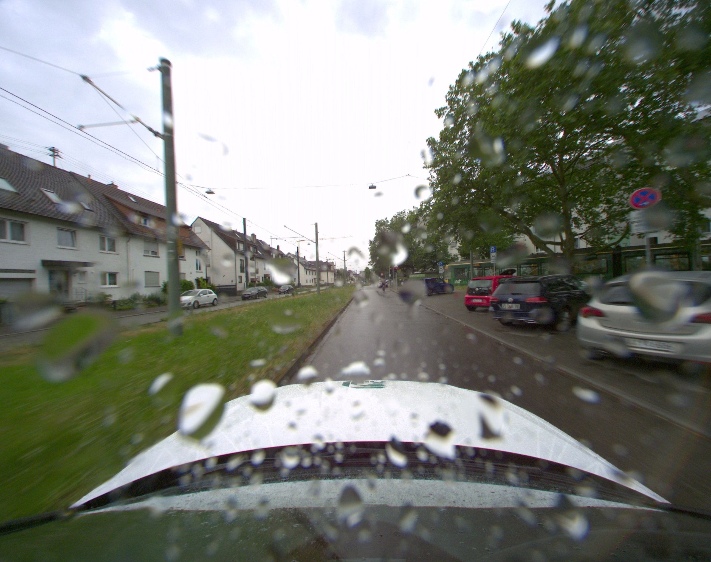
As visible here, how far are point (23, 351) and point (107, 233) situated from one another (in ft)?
65.9

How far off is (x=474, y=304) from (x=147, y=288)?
28.7 metres

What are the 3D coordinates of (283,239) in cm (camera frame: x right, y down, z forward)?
(-736, -373, 2547)

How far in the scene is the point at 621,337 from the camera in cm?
398

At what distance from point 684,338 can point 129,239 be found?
1260 inches

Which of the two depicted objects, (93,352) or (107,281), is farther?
(107,281)

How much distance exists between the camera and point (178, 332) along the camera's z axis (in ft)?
21.3

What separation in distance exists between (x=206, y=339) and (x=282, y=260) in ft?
198

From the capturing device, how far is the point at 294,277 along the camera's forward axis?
248 ft

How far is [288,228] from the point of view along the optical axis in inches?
1001

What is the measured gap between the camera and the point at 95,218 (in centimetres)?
2112

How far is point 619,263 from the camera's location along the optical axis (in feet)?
69.6

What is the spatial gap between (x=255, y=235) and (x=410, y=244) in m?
33.4

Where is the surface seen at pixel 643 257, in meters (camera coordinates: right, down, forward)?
(21.52, -1.62, 20.23)

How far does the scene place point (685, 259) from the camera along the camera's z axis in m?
18.7

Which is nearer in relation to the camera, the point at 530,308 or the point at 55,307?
the point at 530,308

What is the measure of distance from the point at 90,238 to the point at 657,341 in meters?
29.9

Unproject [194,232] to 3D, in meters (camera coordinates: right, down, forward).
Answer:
(-26.23, -7.35, 42.13)

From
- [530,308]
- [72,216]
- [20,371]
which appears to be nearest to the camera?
[20,371]

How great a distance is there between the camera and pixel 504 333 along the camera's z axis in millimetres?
7041

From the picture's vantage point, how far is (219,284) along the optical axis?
4212cm

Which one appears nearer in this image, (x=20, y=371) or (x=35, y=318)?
(x=20, y=371)

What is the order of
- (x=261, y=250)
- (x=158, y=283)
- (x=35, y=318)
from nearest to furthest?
(x=35, y=318) < (x=158, y=283) < (x=261, y=250)
